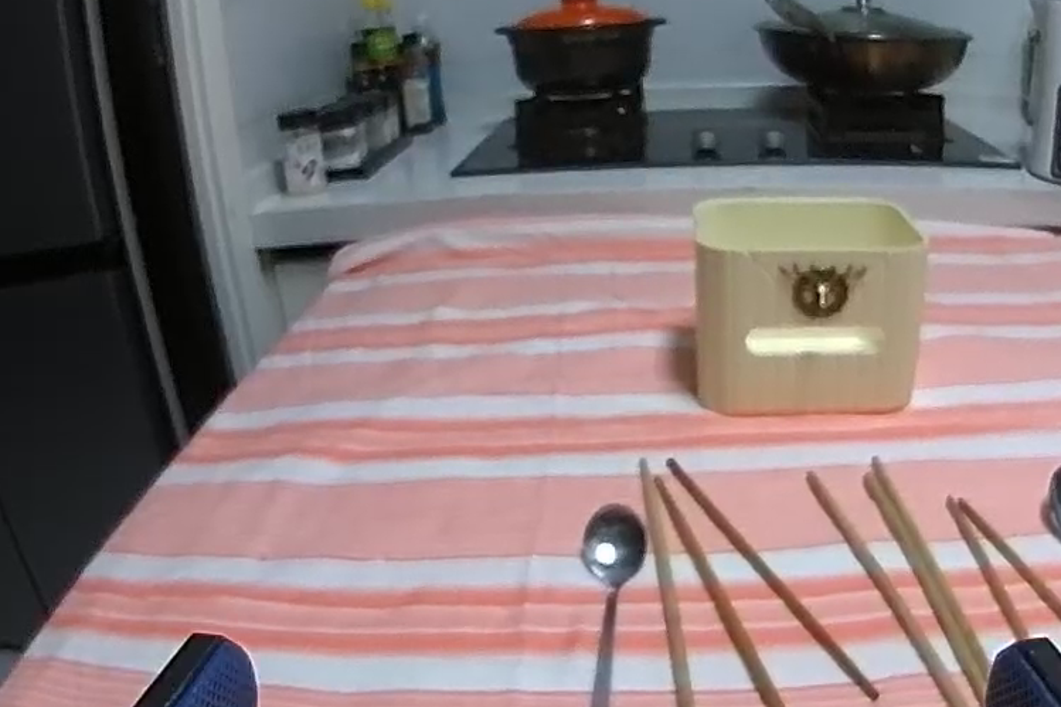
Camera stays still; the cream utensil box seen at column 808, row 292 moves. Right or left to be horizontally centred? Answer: Left.
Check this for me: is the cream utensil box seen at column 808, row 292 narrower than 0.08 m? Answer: No.
